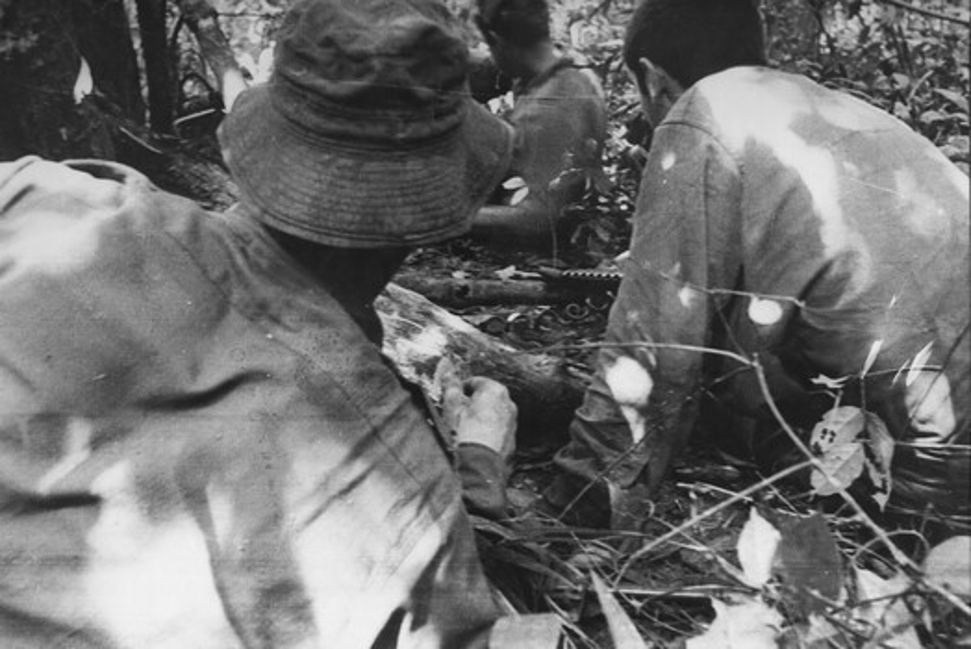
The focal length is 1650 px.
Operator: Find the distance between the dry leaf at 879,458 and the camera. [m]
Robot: Somewhere near 1.764 metres.
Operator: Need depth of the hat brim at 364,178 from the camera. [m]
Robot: Its depth is about 1.668 metres.
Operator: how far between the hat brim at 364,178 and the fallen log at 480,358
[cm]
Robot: It comes to 106.0 centimetres.
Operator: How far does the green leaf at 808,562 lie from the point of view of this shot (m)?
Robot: Its depth is about 1.601 metres.
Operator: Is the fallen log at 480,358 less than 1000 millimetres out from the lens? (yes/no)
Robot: no
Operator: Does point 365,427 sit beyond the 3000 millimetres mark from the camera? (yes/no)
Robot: no
